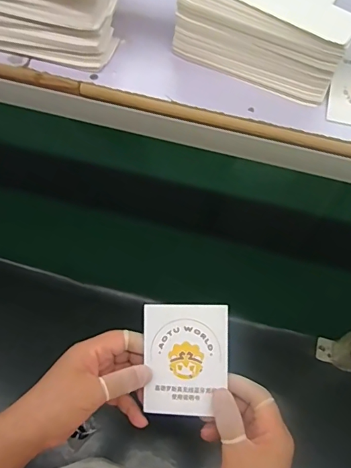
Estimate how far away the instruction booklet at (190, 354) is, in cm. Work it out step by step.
Endpoints: (187, 304), (187, 416)
Real size ~ 9.7 cm
Size in the image = 416 - 304 = 112 px
Focal length ~ 440 px
Distance from the camera = focal length * real size / size in the image = 440 * 9.7 / 112 = 38.1 cm
